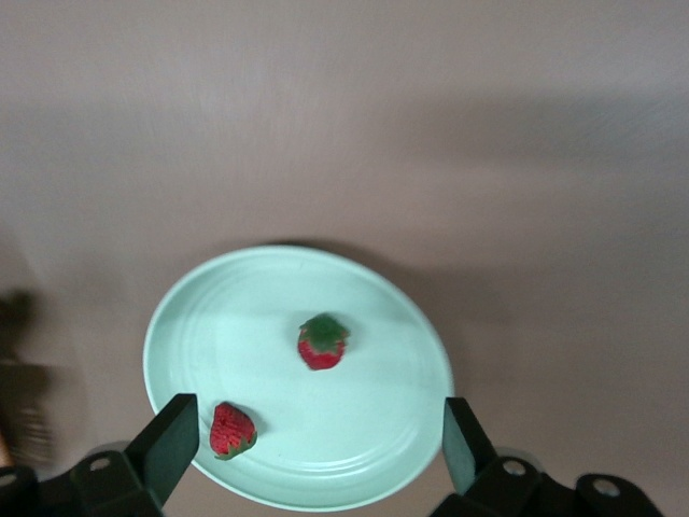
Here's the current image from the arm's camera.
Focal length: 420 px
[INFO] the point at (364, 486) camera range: 29.2 cm
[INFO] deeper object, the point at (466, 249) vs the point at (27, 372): the point at (27, 372)
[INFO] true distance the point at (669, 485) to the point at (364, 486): 20.8 cm
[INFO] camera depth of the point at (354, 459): 29.8 cm
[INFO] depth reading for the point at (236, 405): 29.8 cm
